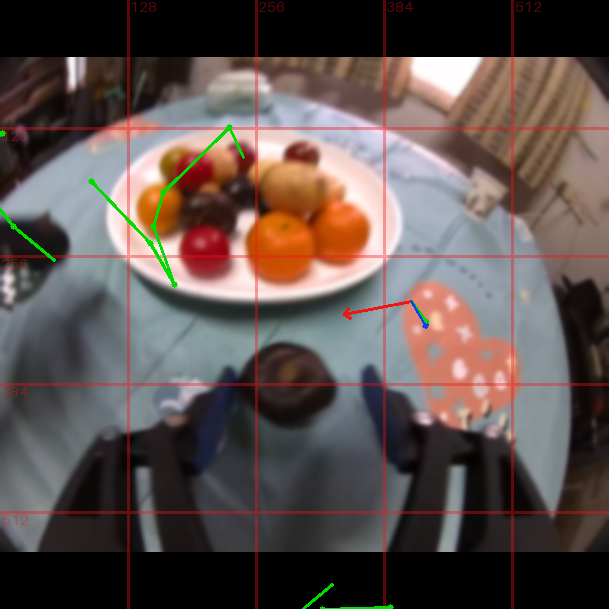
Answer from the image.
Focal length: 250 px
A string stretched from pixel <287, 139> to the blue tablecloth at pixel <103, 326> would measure 27.8 cm.
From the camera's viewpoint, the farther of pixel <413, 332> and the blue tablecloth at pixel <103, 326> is pixel <413, 332>.
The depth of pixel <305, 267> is 15.4 cm.
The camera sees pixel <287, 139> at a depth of 25.5 cm.
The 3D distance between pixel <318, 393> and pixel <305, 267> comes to 7.7 cm.
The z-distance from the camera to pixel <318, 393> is 11.5 cm.
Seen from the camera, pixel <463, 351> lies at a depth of 17.2 cm.
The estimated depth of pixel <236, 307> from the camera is 15.2 cm.
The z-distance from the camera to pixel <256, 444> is 11.3 cm.
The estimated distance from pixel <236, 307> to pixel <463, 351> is 18.0 cm.
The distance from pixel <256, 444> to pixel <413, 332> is 13.3 cm.
